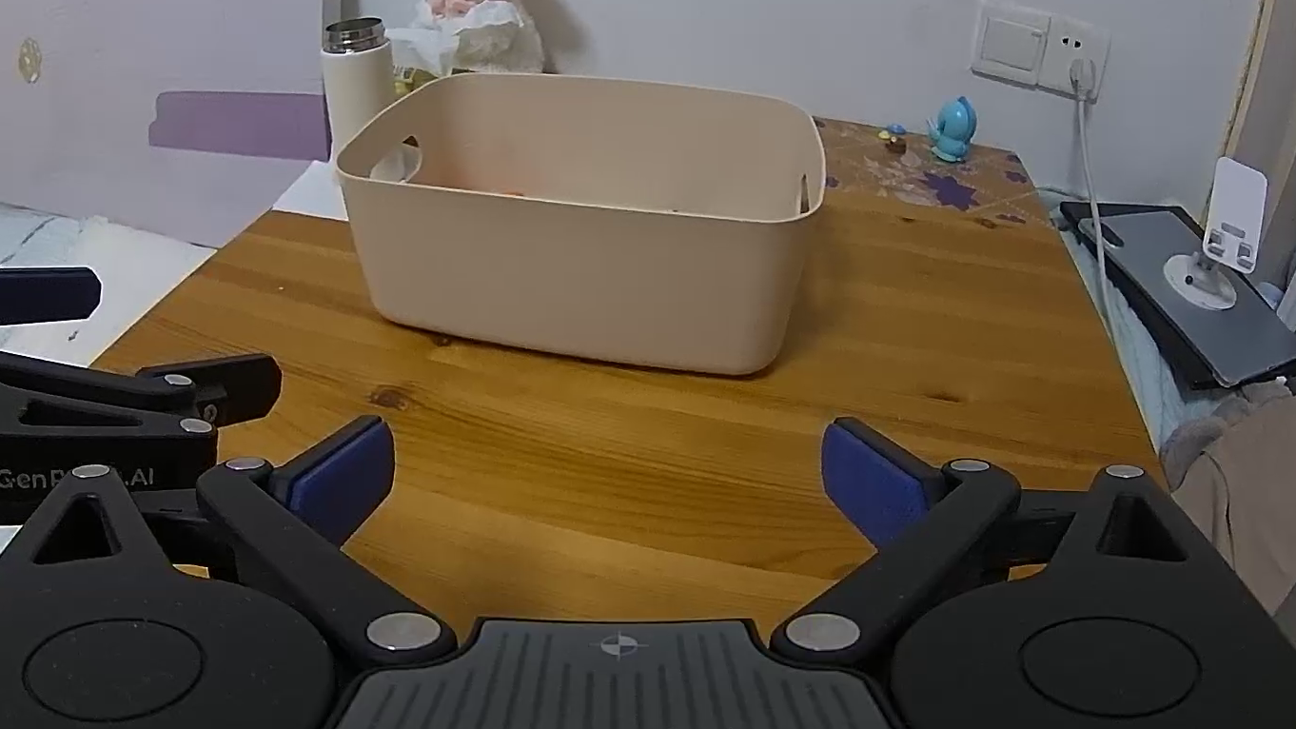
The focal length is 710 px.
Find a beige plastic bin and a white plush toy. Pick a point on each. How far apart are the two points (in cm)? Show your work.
Beige plastic bin: at (587, 217), depth ≈ 36.6 cm
White plush toy: at (471, 20), depth ≈ 72.9 cm
Gap in the image plane ≈ 27.8 cm
Depth gap = 72.9 − 36.6 = 36.3 cm
Straight-line distance = √(gap in the image plane² + depth gap²) = √(27.8² + 36.3²) = 45.7 cm
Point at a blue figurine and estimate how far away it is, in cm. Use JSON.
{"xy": [952, 131], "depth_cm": 71.7}
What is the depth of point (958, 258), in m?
0.565
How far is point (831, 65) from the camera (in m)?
0.796
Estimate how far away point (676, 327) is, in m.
0.400
